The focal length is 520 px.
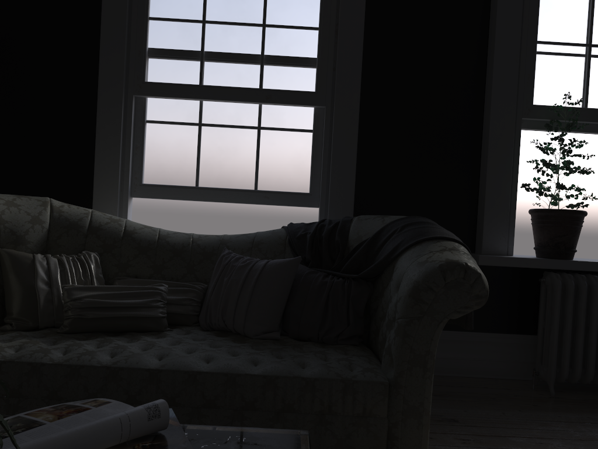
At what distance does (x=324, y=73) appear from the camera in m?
3.68

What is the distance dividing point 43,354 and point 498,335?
3.05 metres

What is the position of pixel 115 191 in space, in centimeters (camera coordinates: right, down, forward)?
(-129, -31, 365)

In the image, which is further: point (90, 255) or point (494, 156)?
point (494, 156)

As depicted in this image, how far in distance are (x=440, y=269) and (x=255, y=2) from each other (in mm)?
2528

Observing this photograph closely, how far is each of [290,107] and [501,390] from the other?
2464 millimetres

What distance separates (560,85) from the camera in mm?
3731

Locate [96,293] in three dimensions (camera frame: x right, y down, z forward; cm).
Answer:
(-103, 30, 264)

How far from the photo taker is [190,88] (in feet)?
12.0

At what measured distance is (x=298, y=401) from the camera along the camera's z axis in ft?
7.11

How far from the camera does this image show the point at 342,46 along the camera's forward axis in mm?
3646

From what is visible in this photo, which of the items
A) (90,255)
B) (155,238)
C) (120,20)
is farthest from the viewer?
(120,20)

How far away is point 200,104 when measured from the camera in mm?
3741

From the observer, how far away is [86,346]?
2362mm

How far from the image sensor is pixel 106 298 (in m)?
2.65

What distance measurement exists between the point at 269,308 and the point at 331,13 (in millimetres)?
2210

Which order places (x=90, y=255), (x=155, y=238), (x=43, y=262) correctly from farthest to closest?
(x=155, y=238)
(x=90, y=255)
(x=43, y=262)

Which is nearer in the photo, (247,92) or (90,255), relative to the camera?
(90,255)

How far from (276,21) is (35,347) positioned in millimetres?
2654

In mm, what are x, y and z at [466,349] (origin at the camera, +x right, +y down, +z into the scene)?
(1236, 849, 3826)

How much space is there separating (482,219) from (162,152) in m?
2.36

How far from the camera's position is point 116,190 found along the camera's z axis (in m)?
3.65

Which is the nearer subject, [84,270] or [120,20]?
[84,270]
